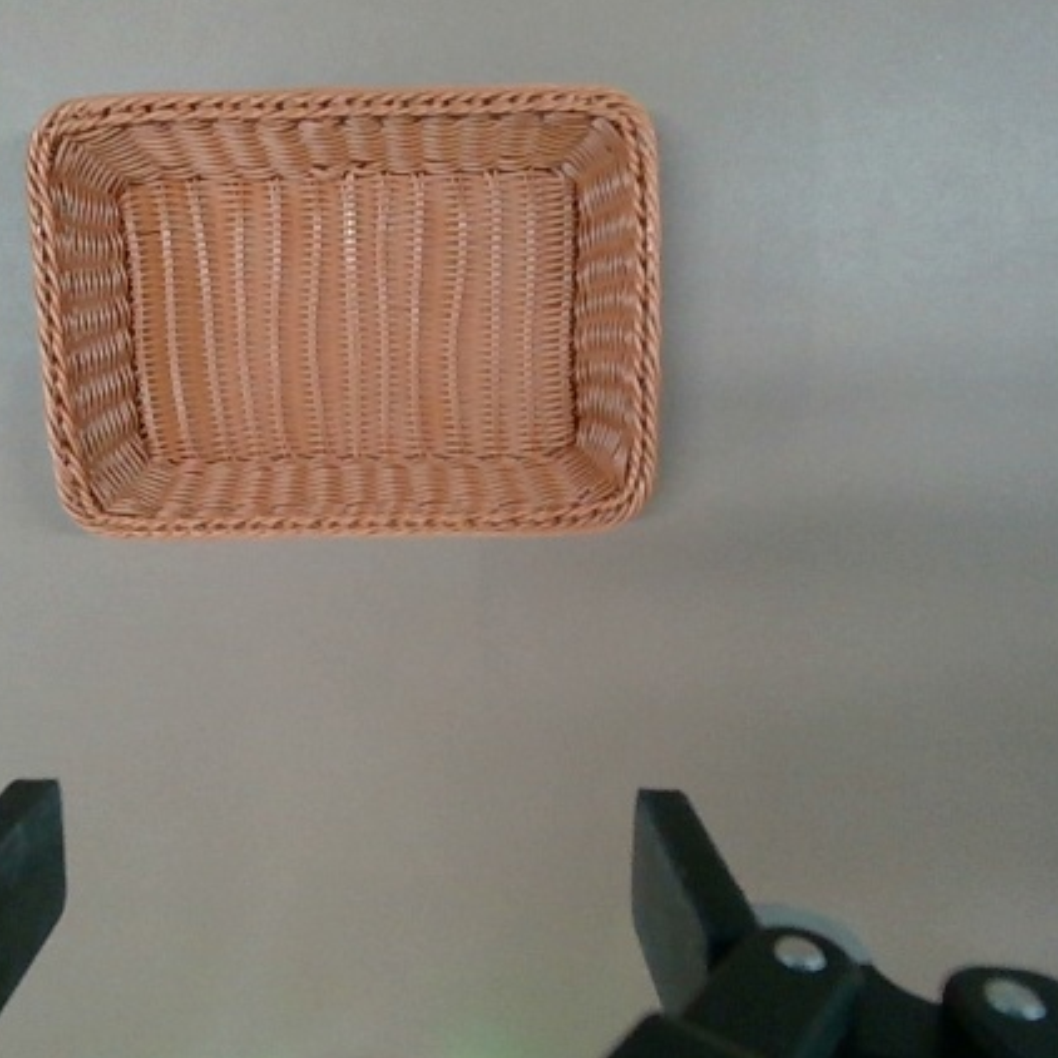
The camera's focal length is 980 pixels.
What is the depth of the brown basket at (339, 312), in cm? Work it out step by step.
True size ≈ 34.4 cm
Opposite edges: (40, 316), (656, 308)
Size in pixels = √((656 - 40)² + (316 - 308)²) = 616 px
Depth = focal length × true size / size in pixels = 980 × 34.4 / 616 = 54.7 cm
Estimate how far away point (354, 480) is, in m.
0.599
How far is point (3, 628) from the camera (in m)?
0.638
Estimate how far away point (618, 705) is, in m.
0.644
